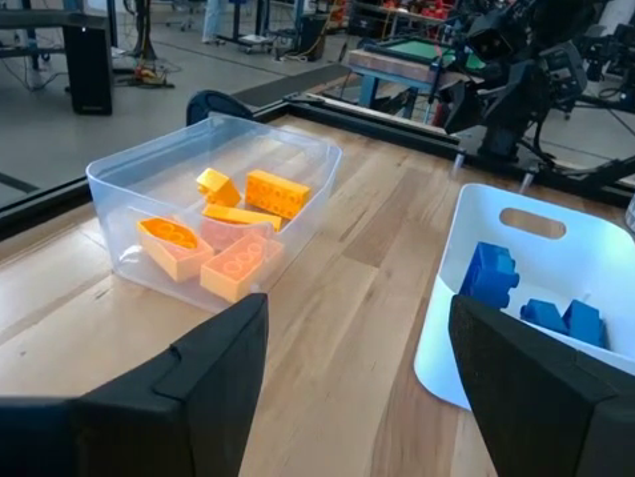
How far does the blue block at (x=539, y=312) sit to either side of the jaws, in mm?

About 140 millimeters right.

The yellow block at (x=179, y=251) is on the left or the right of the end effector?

The yellow block at (x=179, y=251)? left.

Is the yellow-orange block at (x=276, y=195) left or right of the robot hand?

Left!

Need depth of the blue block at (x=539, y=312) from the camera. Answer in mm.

About 307 millimeters.

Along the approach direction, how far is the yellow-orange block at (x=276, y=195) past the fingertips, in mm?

319 millimeters.

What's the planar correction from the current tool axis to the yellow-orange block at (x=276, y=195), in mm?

It's 62 millimeters left and 47 millimeters down.

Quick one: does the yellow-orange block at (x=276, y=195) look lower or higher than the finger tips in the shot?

In the shot, the yellow-orange block at (x=276, y=195) appears higher than the finger tips.

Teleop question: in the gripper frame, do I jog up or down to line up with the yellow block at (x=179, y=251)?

Shift down.

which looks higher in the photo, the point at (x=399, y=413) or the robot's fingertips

The robot's fingertips are higher in the photo.

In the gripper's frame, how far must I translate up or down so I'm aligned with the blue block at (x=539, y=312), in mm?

It's 97 millimeters down.

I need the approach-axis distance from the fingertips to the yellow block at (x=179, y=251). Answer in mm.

The yellow block at (x=179, y=251): 168 millimeters.

